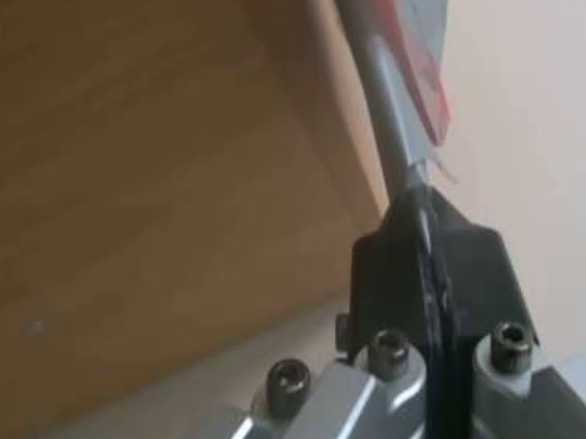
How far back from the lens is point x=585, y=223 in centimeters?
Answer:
The image puts point x=585, y=223 at a depth of 32.9 cm.
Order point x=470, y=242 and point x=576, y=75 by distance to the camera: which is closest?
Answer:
Comparing how far point x=470, y=242 and point x=576, y=75 are from the camera, the nearer is point x=470, y=242.
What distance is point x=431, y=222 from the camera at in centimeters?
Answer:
Measured from the camera, point x=431, y=222 is 12.4 cm away.
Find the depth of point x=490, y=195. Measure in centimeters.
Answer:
Relative to the camera, point x=490, y=195 sits at a depth of 35.4 cm.
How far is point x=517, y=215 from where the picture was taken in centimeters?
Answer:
In this image, the depth of point x=517, y=215 is roughly 34.5 cm.
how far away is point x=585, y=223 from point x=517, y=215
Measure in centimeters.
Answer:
A straight line from point x=517, y=215 to point x=585, y=223 would be 4.7 cm long.
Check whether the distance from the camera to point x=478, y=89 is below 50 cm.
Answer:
yes
